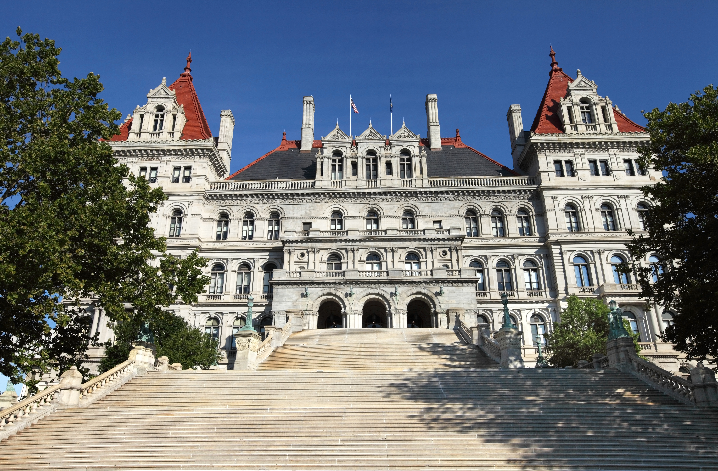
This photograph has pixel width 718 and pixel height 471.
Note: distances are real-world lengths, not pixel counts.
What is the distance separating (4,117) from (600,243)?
3692 centimetres

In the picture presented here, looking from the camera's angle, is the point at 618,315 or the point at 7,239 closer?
the point at 7,239

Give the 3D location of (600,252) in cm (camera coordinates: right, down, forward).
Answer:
(1783, 125, 3822)

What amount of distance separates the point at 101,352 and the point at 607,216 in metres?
38.2

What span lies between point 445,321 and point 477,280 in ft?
12.0

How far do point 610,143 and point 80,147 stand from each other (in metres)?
37.8

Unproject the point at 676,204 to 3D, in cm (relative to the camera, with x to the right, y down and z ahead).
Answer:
(1142, -110, 1859)

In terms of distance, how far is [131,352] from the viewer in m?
21.3

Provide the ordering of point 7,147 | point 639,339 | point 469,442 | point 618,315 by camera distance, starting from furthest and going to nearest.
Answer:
point 639,339 > point 618,315 > point 7,147 > point 469,442

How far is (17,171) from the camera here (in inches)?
752

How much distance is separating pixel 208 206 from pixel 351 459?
32325 mm

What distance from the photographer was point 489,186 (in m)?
41.8

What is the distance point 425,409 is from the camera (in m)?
16.0

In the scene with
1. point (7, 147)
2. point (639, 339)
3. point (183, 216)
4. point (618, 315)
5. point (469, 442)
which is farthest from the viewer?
point (183, 216)

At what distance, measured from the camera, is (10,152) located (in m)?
19.2

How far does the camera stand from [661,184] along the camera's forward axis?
20.0 metres

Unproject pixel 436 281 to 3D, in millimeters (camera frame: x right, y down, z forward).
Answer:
(5222, 3114, 34688)

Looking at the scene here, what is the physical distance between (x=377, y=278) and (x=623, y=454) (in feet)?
73.9

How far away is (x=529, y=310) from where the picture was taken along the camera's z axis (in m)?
37.5

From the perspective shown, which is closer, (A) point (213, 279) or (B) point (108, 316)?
(B) point (108, 316)

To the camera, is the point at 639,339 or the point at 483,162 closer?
the point at 639,339

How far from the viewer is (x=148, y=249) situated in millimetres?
21719

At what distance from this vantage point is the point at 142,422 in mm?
15344
